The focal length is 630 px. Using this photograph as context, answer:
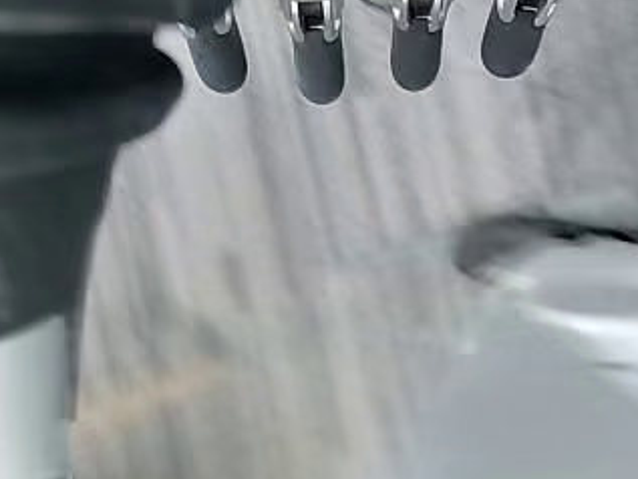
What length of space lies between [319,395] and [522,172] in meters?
0.305

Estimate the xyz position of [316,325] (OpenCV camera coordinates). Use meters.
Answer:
(-0.003, 0.090, 0.664)

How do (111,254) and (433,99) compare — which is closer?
(433,99)

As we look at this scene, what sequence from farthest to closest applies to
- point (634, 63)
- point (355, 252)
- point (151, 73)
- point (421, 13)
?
point (355, 252)
point (634, 63)
point (421, 13)
point (151, 73)

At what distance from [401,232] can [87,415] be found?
1.534ft

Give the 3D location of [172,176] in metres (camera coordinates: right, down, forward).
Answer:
(-0.169, -0.073, 0.715)

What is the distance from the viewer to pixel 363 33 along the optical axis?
0.623 m

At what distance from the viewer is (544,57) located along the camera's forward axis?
568mm

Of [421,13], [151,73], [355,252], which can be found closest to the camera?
[151,73]

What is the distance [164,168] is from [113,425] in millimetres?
326

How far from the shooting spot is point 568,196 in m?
0.569

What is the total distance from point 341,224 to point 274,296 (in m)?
0.110

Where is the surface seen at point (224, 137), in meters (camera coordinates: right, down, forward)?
(-0.105, -0.112, 0.687)

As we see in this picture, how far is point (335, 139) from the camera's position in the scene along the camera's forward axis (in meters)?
0.641

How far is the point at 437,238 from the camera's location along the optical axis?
2.009 ft

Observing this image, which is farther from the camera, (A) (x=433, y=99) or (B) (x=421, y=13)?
(A) (x=433, y=99)

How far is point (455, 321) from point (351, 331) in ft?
0.350

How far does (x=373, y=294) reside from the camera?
0.640m

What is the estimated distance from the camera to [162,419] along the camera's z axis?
29.48 inches

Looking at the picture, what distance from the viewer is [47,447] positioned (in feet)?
0.248

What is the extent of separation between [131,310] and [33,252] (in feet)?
2.379

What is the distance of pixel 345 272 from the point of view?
649mm

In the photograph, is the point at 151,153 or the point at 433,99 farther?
the point at 151,153
